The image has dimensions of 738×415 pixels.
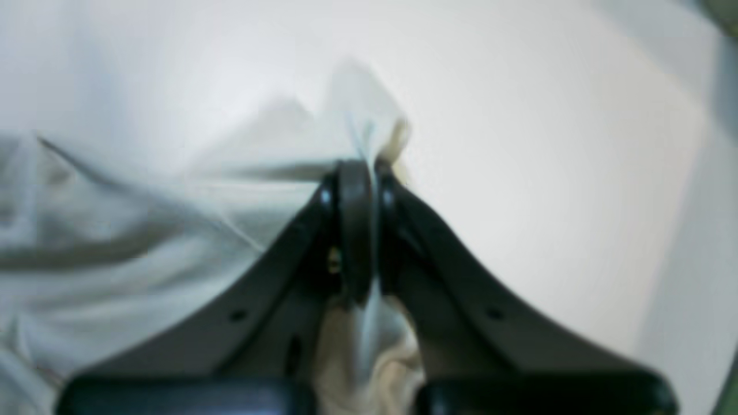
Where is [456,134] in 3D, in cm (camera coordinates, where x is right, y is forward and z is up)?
(6.3, 23.0, 5.4)

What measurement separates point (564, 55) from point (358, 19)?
0.554 feet

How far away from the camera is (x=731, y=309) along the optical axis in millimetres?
245

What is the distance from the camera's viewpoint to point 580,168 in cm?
24.3

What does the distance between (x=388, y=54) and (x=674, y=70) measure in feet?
0.846

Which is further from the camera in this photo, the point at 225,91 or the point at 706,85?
the point at 706,85

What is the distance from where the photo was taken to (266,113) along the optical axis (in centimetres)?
20.8

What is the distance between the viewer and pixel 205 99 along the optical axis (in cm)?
20.4

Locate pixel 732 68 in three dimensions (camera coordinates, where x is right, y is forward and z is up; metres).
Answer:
(0.338, 0.286, 0.130)

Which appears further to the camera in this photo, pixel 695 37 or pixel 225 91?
pixel 695 37

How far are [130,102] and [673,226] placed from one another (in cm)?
40.4

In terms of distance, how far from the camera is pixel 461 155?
0.228m

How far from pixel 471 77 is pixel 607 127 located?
120 mm

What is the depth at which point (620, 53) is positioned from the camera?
0.869ft

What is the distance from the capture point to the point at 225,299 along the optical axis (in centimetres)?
6.2

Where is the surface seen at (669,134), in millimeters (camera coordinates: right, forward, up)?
(251, 262, 62)

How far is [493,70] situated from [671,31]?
0.187 m

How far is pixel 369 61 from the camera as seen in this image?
0.741ft

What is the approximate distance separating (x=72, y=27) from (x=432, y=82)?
0.237m

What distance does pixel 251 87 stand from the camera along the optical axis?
210 mm
